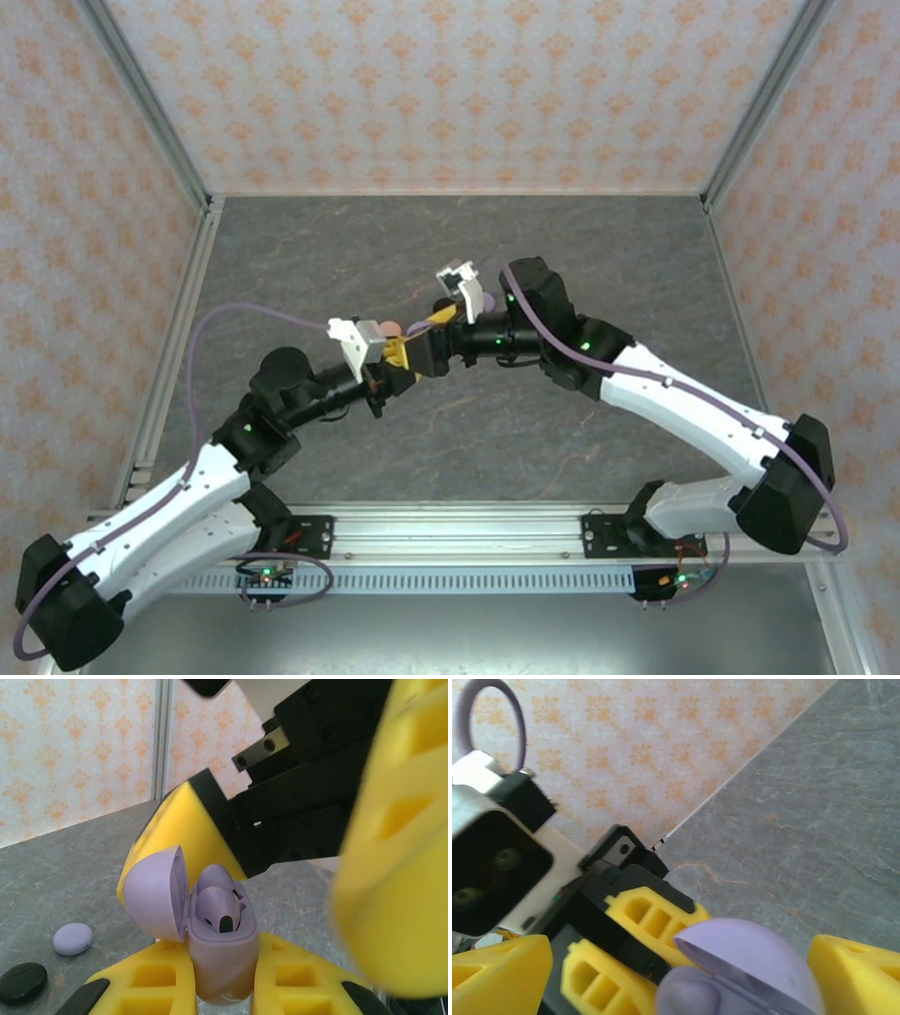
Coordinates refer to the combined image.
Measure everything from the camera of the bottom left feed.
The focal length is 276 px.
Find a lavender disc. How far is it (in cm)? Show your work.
Location: (72, 937)
Opposite edges: (72, 922), (72, 955)
Size in pixels = 955 - 922 = 33 px
Actual size ~ 4.7 cm
Depth = focal length * actual size / size in pixels = 276 * 4.7 / 33 = 39.3 cm
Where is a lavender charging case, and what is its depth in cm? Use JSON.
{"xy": [224, 955], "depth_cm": 6.8}
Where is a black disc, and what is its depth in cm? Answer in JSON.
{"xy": [21, 982], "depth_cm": 31.4}
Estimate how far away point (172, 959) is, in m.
0.071
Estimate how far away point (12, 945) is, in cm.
37.1
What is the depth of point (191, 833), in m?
0.125
